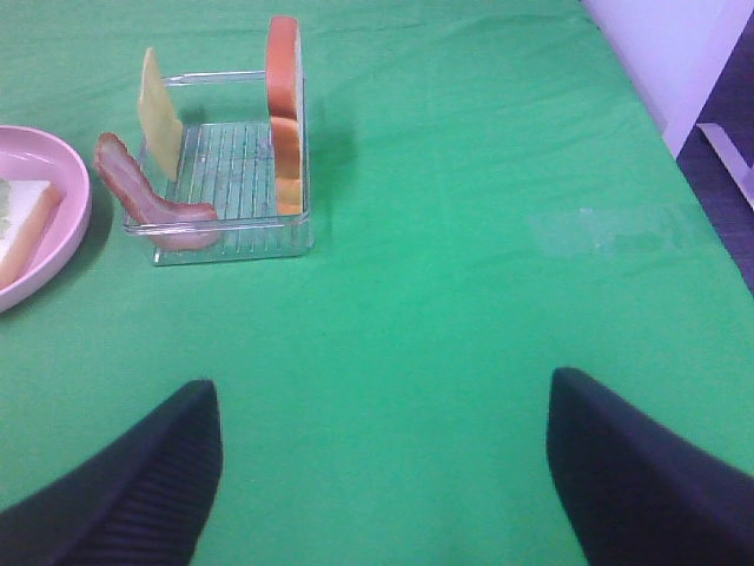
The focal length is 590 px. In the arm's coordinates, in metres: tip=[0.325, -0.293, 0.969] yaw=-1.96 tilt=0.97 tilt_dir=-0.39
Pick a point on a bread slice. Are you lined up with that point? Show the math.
Bread slice: pixel (284, 71)
Where the gripper would land, going straight down: below the picture
Error right in the picture ≈ -0.057 m
Error up in the picture ≈ 0.295 m
Picture right, in the arm's axes = (cos(yaw), sin(yaw)) = (cos(-1.96), sin(-1.96)) = (-0.379, -0.925)
Picture up, in the arm's axes = (-sin(yaw), cos(yaw)) = (0.925, -0.379)
Move = error right * picture right + error up * picture up = -0.057 * (-0.379, -0.925) + 0.295 * (0.925, -0.379) = (0.294, -0.059) m
New position = tip + move = (0.325, -0.293) + (0.294, -0.059) = (0.619, -0.352) m
Distance to move = sqrt(0.294^2 + (-0.059)^2) = 0.300 m
Lined up (within 0.02 m)? 0.300 >= 0.02, so no
